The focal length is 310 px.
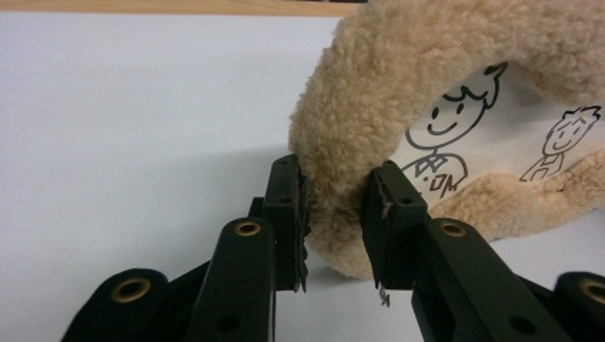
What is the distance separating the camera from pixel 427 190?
13.0 centimetres

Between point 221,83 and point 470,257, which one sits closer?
point 470,257

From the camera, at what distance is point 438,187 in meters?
0.13

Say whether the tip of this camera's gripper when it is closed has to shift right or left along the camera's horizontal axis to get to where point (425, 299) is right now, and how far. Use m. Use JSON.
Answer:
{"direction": "right", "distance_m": 0.020}

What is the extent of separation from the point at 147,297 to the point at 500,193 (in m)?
0.15

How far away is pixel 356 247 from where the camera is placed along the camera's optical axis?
0.11 m

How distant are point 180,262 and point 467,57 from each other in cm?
14.1

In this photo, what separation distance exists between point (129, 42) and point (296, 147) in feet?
0.74

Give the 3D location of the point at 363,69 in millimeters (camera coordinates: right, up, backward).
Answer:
(16, 28, -83)

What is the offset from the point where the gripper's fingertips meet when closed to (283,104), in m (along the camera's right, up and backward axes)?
(-0.024, 0.058, -0.122)

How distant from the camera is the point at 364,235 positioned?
0.10 m

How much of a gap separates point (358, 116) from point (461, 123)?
0.05 meters

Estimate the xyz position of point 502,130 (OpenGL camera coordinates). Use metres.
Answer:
(0.082, 0.017, -0.127)

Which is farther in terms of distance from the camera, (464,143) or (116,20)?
(116,20)

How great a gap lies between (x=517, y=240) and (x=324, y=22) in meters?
0.28

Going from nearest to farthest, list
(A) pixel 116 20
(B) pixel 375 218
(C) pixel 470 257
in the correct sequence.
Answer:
1. (C) pixel 470 257
2. (B) pixel 375 218
3. (A) pixel 116 20

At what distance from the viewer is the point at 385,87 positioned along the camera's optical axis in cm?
8.3

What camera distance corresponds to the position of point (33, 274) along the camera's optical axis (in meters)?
0.13

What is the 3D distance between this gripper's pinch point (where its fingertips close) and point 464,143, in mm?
59

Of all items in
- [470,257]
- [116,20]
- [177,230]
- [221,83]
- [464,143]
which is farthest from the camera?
[116,20]

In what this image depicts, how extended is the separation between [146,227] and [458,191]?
152 mm

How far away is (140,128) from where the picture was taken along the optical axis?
0.639 feet

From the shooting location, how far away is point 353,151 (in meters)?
0.09

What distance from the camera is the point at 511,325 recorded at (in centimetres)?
4.9

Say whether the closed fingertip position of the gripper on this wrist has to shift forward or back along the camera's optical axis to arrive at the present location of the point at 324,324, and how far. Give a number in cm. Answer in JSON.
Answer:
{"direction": "forward", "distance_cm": 2.7}

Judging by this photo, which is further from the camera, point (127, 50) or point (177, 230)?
point (127, 50)

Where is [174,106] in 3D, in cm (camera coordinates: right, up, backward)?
(-8.8, 4.5, -21.4)
